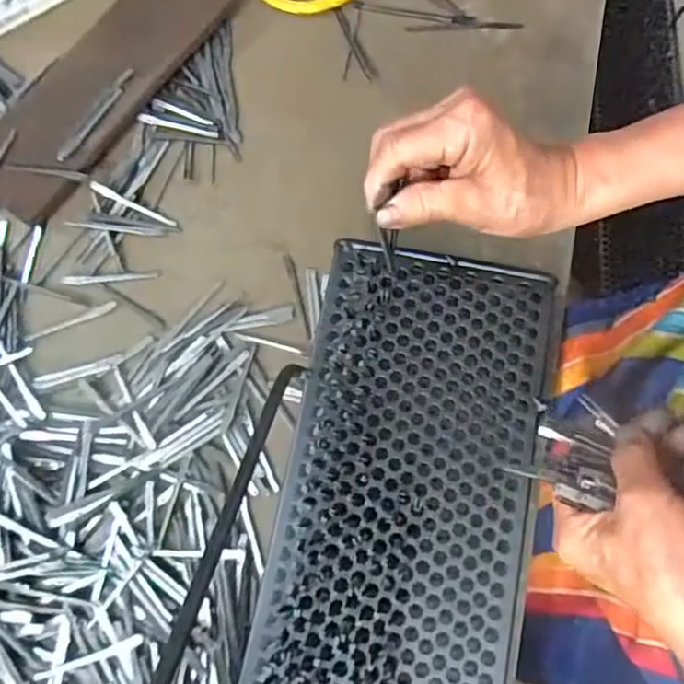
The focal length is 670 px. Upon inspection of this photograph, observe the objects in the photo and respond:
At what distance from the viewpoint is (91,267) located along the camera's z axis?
0.53 meters

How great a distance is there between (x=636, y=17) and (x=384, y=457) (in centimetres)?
97.9

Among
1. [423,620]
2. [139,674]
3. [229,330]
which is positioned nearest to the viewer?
[423,620]

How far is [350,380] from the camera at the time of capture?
0.42 metres

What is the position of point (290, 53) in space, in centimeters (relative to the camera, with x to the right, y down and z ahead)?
(-3.9, -24.2, 55.8)

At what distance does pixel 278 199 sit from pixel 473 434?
0.810 ft

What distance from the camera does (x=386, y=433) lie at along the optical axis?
1.340 ft

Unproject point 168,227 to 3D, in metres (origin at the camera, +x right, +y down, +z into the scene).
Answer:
(-0.130, -0.091, 0.535)

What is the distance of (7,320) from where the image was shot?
1.712 ft

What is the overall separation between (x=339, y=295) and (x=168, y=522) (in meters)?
0.19

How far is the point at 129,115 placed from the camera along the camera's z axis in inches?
21.57

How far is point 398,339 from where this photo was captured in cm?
42.2

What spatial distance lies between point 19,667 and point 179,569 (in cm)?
11.0

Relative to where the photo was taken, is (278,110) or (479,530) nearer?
(479,530)

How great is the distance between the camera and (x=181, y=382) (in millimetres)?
499

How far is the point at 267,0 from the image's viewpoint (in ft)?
1.86

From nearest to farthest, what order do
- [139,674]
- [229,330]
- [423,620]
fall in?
[423,620] → [139,674] → [229,330]

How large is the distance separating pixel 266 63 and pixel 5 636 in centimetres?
45.1

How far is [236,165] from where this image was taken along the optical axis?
0.54 meters

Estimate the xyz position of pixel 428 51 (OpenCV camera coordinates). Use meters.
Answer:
(0.076, -0.247, 0.551)

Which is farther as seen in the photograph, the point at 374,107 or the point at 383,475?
the point at 374,107

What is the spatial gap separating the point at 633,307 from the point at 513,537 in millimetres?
203
